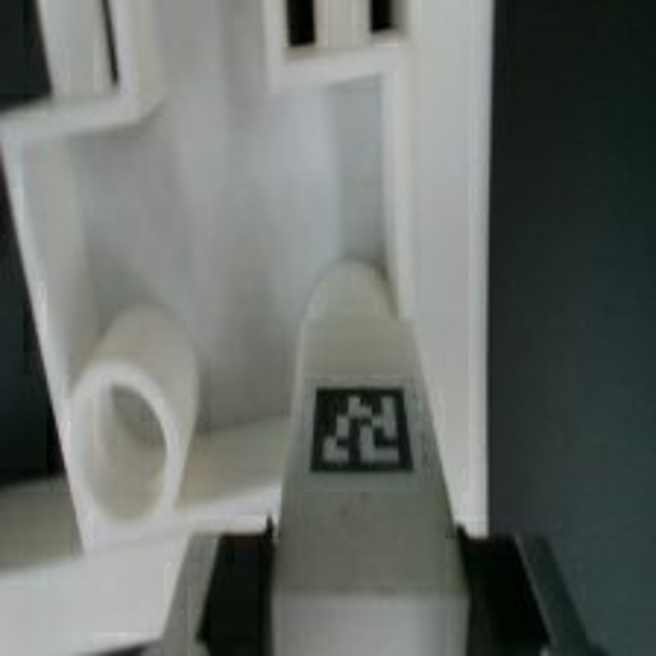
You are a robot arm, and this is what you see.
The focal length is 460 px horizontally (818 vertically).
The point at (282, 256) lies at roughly 152 millimetres from the camera.
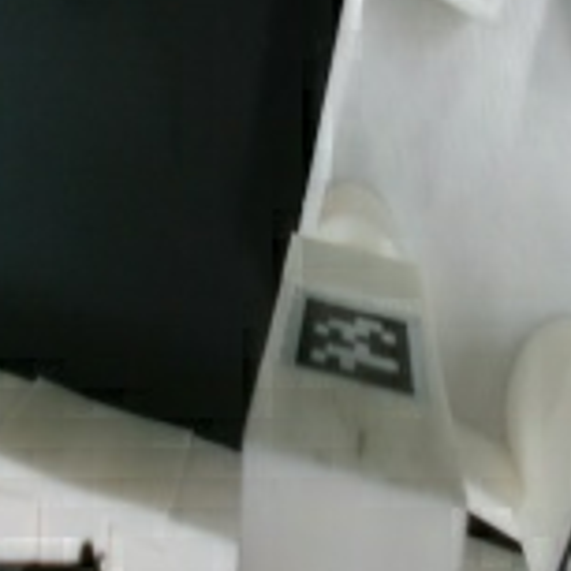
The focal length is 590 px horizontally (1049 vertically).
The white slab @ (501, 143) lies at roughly 166 millimetres from the camera.
